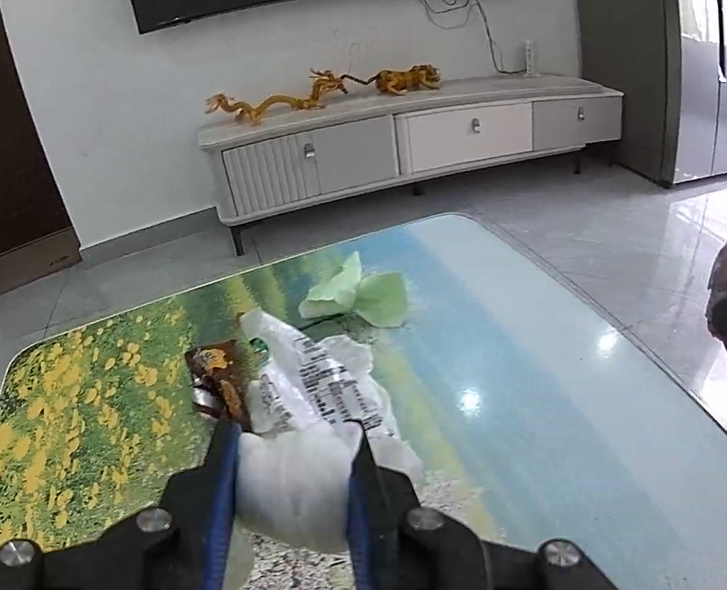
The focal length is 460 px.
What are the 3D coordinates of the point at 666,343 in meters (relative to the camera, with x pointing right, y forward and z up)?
(0.786, 0.987, -0.112)

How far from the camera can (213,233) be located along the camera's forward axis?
1.725m

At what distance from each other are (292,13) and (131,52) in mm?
592

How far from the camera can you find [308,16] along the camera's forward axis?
1.454 metres

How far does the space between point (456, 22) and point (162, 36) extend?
116.4 centimetres

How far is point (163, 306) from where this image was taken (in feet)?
1.538

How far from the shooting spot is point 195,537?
68 millimetres

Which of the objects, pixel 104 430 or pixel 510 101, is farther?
pixel 510 101

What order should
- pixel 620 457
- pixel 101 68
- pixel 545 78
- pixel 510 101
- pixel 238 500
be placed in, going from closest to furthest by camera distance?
pixel 238 500
pixel 620 457
pixel 101 68
pixel 510 101
pixel 545 78

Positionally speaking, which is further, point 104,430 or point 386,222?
point 386,222

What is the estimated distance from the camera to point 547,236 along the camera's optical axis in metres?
1.460

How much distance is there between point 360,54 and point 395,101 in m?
0.292

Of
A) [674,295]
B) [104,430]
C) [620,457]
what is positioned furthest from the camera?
[674,295]

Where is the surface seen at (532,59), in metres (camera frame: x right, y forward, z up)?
(0.809, 1.803, 1.067)

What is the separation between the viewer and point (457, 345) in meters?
0.378

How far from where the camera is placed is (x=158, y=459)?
300 millimetres

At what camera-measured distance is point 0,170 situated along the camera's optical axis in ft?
5.770

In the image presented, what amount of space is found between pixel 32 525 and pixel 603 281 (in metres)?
1.388

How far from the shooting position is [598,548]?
216 mm

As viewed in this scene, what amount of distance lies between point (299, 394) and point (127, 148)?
61.44 inches

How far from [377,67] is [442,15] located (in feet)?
1.270

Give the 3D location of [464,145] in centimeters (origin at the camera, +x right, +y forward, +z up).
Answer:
(39.3, 164.1, 55.8)

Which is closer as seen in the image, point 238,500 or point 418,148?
point 238,500
